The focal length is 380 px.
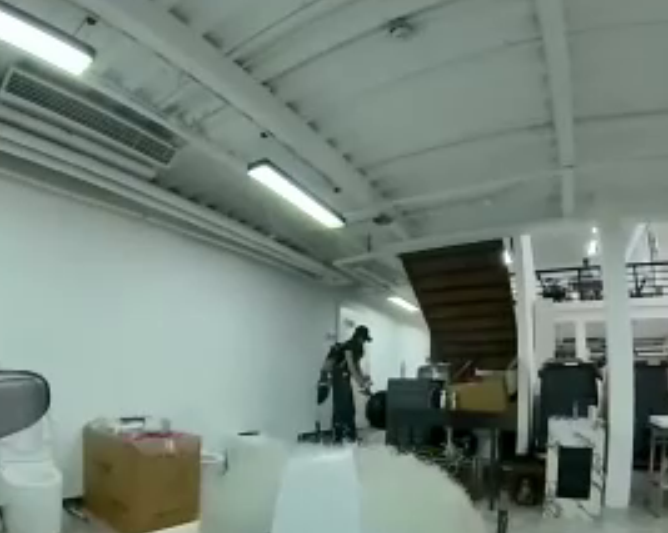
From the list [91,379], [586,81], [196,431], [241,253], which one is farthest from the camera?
[241,253]

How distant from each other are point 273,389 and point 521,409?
285.3 cm

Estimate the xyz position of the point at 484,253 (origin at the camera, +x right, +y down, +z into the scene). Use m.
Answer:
(1.806, -0.192, 4.488)

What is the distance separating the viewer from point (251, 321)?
4.317 m

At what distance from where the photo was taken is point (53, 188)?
267.0 cm

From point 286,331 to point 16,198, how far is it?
3284 mm

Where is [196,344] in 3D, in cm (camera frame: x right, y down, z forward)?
(-138.5, 74.3, 361.4)

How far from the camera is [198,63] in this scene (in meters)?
1.998

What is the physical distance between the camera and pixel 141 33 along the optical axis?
1751 millimetres

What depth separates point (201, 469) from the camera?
2627 millimetres

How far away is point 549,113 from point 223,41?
7.093 ft

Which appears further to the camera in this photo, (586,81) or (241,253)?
(241,253)

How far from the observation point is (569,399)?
3169 millimetres

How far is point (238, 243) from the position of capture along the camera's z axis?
13.489ft

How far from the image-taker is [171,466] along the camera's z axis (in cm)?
219.1

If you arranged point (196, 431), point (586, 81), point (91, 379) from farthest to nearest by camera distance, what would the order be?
point (196, 431), point (91, 379), point (586, 81)

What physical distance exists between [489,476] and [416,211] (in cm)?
284.2

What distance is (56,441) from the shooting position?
228.7 cm

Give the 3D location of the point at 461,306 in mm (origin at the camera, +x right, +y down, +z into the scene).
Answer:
(1768, 514, 5114)

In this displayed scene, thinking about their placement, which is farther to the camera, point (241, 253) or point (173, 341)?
point (241, 253)

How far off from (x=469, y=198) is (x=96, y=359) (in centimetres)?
374.6

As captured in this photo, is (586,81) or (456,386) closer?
(586,81)

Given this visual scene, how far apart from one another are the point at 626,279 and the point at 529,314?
3.877ft
